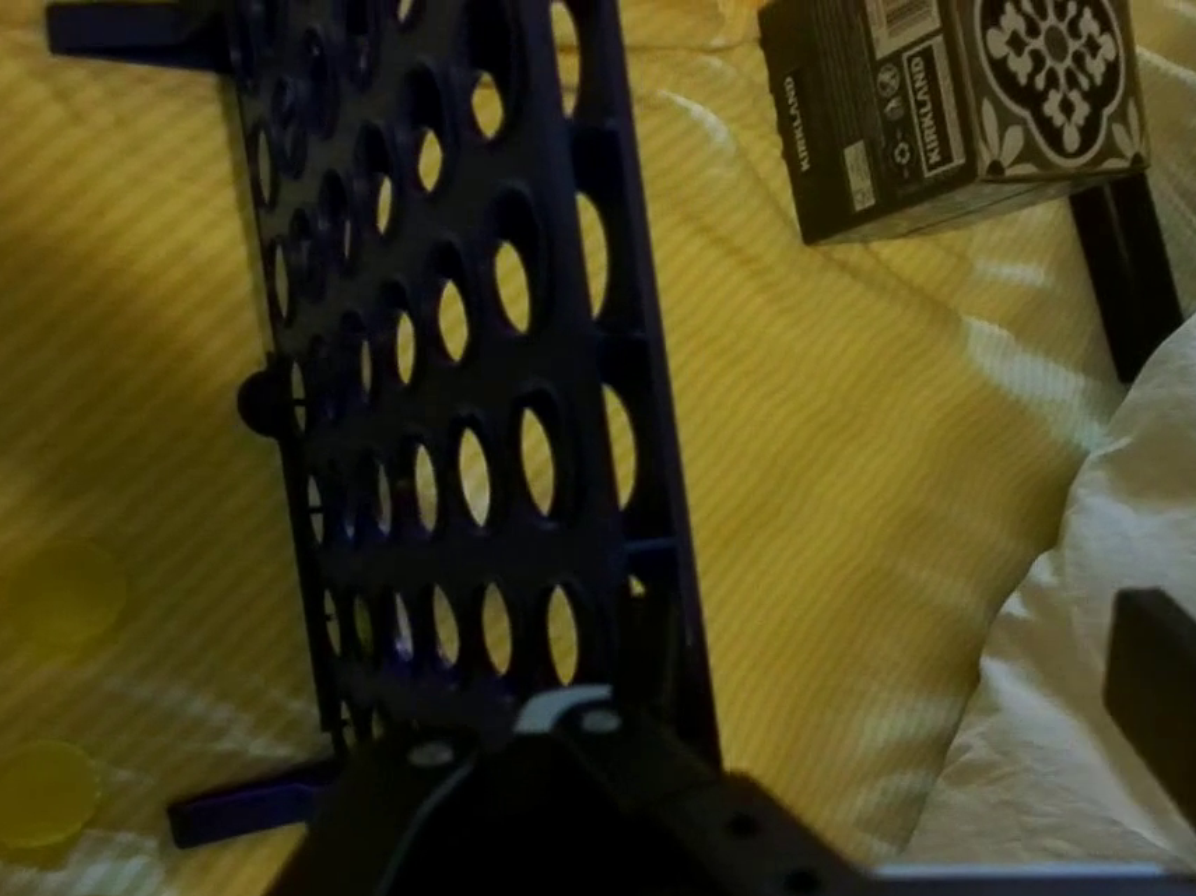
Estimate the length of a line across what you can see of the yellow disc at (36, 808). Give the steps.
Actual span ≈ 3.2 cm
Edge pixels: (21, 746), (46, 846)
Span in the image = √((46 − 21)² + (846 − 746)²) = 103 px
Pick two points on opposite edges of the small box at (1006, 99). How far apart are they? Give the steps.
Actual span ≈ 17.4 cm
Edge pixels: (778, 124), (1139, 86)
Span in the image = √((1139 − 778)² + (124 − 86)²) = 363 px
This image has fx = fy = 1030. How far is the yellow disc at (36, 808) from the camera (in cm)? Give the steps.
Distance from the camera = focal length × actual span ÷ span in the image = 1030 × 3.2 ÷ 103 = 32.0 cm
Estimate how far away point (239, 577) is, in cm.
35.1
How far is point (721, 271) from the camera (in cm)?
47.6
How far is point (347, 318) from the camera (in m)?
0.26
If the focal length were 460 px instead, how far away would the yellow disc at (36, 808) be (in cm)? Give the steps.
Distance from the camera = focal length × actual span ÷ span in the image = 460 × 3.2 ÷ 103 = 14.3 cm
